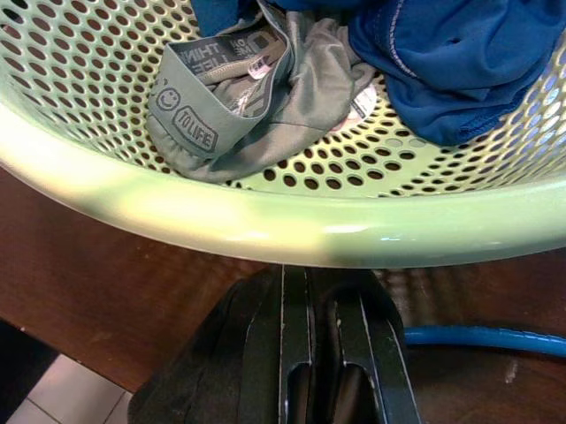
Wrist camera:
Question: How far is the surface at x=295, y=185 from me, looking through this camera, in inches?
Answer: 7.5 in

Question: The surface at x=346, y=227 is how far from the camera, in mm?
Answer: 64 mm

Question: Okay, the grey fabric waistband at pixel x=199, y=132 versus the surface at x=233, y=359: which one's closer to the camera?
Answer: The surface at x=233, y=359

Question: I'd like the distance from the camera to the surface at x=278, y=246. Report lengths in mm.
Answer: 65 mm

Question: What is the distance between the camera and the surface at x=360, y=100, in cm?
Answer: 22.3 cm

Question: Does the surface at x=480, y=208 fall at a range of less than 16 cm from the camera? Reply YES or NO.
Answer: YES

